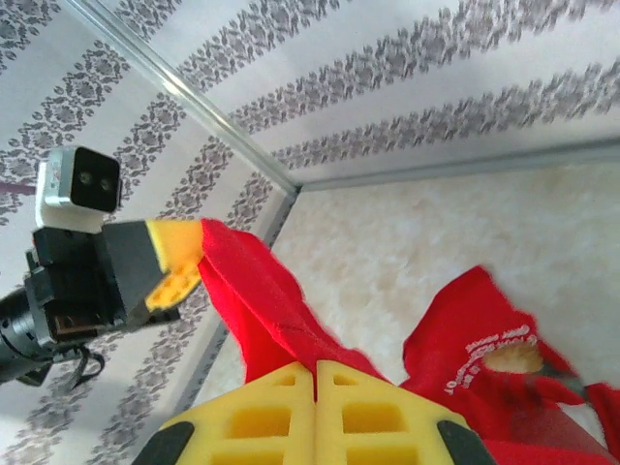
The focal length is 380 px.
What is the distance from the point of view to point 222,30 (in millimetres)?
621

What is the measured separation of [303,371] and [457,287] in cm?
44.6

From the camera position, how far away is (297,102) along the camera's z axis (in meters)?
0.703

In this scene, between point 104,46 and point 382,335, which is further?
point 104,46

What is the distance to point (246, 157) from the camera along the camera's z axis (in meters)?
0.910

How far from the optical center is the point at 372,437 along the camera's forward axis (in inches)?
2.34

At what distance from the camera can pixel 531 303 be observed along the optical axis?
17.07 inches

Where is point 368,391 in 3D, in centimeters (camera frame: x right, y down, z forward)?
(1.1, 3.0, 7.3)

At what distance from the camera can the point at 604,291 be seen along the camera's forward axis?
1.285 ft

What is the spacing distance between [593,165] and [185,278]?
1.655ft

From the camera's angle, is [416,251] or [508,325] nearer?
[508,325]

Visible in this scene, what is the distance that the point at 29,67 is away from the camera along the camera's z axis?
638 millimetres

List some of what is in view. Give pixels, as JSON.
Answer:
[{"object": "t-shirt", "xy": [263, 292]}]

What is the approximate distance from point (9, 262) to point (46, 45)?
0.377 metres

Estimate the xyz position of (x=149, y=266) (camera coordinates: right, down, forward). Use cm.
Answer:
(-9.4, 1.8, 22.3)

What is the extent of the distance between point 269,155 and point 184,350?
0.485 m

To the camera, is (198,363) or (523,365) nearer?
(523,365)

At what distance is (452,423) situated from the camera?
62 millimetres
